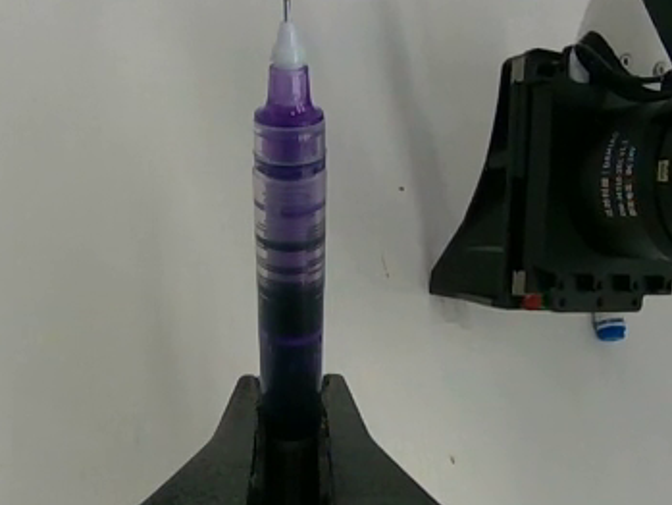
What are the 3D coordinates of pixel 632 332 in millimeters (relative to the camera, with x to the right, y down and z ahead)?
(170, 46, 439)

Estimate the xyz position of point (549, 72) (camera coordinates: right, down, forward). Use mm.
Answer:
(79, -66, 288)

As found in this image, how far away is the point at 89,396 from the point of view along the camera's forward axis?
0.920ft

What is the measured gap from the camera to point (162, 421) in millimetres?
290

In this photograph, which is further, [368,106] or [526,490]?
[368,106]

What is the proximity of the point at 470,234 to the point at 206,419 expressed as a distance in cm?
14.4

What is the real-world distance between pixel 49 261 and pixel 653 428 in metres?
0.331

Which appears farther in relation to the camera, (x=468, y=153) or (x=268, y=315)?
(x=468, y=153)

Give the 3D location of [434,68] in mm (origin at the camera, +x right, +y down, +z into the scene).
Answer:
(55, -103, 435)

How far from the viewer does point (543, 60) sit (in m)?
0.288

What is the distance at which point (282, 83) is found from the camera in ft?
0.309

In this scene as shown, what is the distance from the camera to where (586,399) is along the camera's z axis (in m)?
0.404

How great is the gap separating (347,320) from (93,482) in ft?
0.439

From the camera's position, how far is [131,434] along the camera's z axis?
283 mm

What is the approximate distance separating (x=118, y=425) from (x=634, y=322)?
30.4 centimetres

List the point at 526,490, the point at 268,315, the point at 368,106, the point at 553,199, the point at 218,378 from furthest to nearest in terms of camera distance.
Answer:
the point at 368,106
the point at 526,490
the point at 218,378
the point at 553,199
the point at 268,315

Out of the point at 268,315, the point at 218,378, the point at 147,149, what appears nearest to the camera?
the point at 268,315

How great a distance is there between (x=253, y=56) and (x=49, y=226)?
0.137 meters

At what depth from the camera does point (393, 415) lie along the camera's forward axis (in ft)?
1.124

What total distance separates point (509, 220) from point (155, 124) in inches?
6.23

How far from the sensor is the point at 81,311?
29.0cm

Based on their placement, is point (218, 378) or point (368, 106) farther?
point (368, 106)

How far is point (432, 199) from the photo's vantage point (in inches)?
15.74
